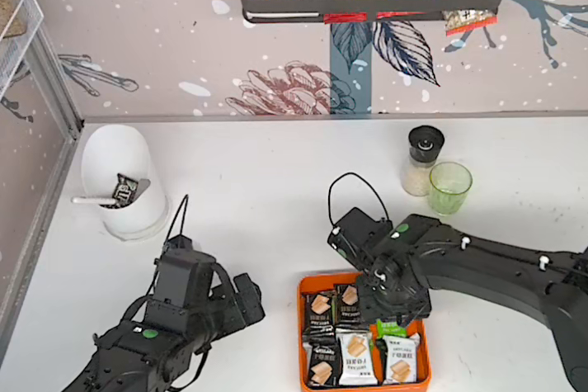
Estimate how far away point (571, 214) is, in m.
1.077
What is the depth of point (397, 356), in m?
0.872
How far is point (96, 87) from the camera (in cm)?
121.6
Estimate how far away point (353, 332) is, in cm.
90.7
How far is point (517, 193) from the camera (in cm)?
110.5
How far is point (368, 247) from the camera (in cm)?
75.5
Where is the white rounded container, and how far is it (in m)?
(118, 172), 1.059 m
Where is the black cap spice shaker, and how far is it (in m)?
(426, 144), 1.031 m
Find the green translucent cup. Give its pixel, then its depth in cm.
(449, 183), 107.3 cm
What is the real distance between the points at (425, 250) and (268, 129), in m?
0.676
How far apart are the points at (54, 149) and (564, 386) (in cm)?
105.7
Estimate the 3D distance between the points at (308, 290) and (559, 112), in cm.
68.4
